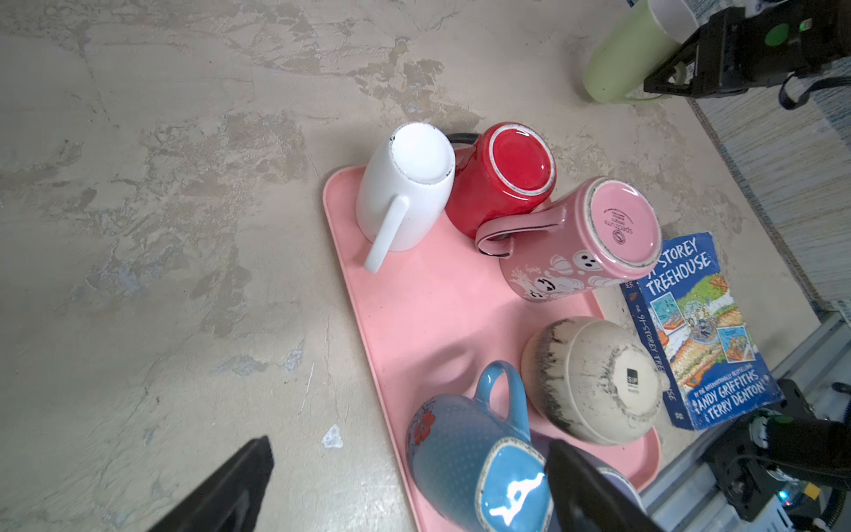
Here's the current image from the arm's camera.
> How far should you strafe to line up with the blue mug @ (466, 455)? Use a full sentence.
Measured sideways from the fingers, the position of the blue mug @ (466, 455) is 3.8 cm right.
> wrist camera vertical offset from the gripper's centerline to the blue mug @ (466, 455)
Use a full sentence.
The gripper's vertical error to the blue mug @ (466, 455), expressed in its own frame, is 10.2 cm down.
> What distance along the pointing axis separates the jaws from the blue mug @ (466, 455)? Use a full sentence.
Depth-wise, along the approach, the blue mug @ (466, 455) lies in front of the fingers by 5.4 cm.
